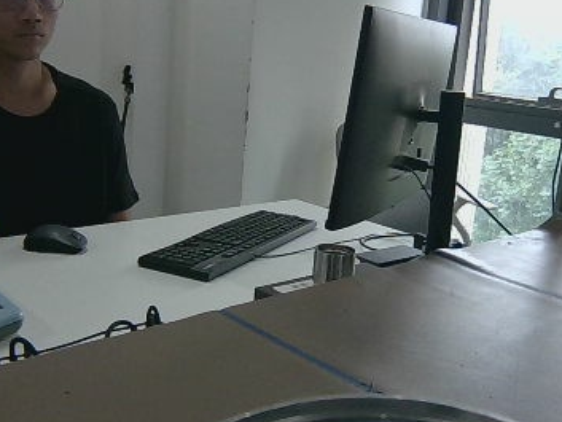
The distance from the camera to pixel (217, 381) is 65.6 cm.
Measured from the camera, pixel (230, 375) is 67.1 cm away.
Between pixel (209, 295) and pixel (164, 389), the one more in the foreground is pixel (164, 389).
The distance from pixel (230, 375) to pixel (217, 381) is 1.9 cm.
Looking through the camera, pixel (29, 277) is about 118.3 cm away.
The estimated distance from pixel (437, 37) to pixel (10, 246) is 84.6 cm.
